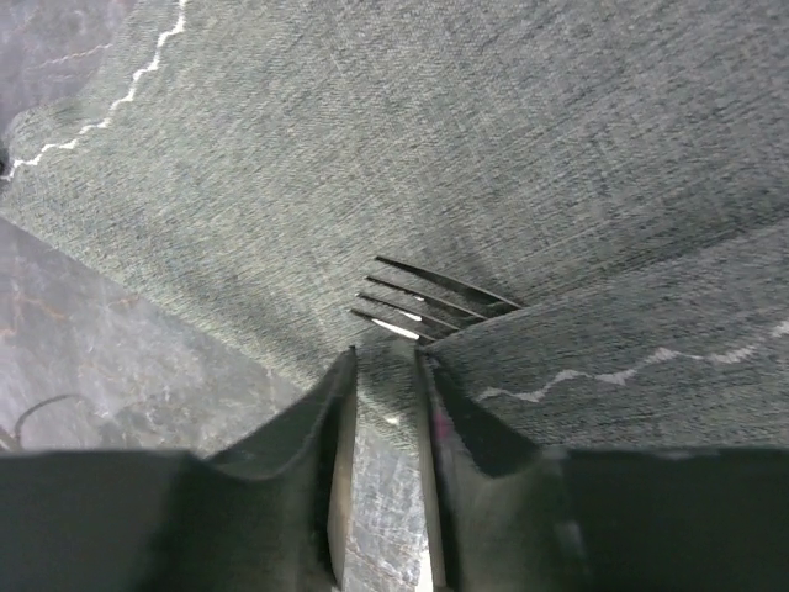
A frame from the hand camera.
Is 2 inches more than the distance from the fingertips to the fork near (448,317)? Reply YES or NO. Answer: YES
